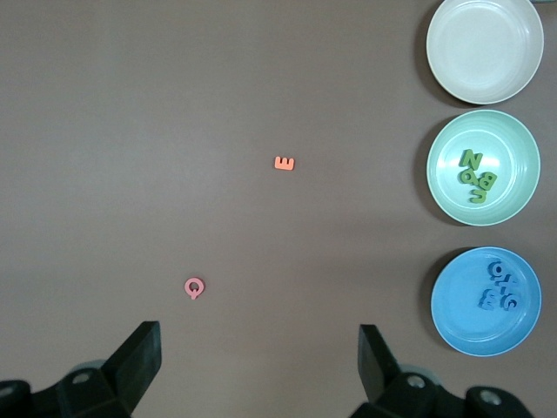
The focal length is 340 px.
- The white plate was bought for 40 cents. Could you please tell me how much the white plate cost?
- The white plate cost 40 cents.
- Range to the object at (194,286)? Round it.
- 60 cm
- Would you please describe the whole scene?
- White, green and blue plates are lined up along the right side of a plain surface, with green letters on the green plate and blue pieces on the blue one. An orange letter and a pink piece lie loose on the surface. Two black gripper fingers reach in from the bottom edge.
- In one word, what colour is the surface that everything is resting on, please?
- Grey
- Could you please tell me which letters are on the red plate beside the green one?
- That plate is blue or white, not red.
